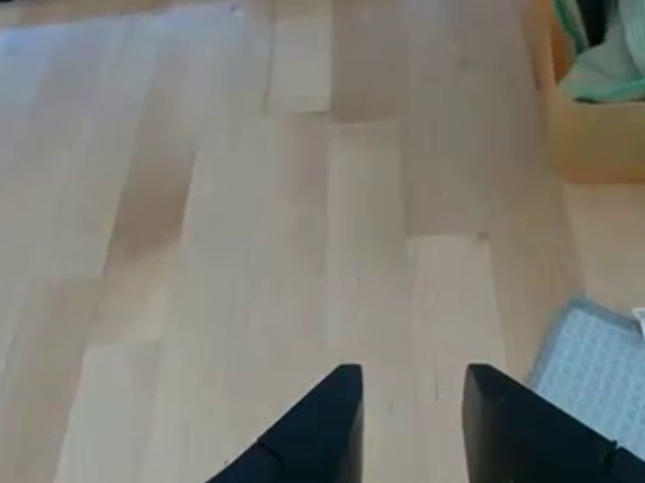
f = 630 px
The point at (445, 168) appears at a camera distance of 39.4 cm.
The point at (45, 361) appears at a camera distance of 35.9 cm.
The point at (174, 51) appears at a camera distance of 51.4 cm.
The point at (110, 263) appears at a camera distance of 39.4 cm.
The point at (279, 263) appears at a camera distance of 37.2 cm.
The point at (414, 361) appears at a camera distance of 31.9 cm.
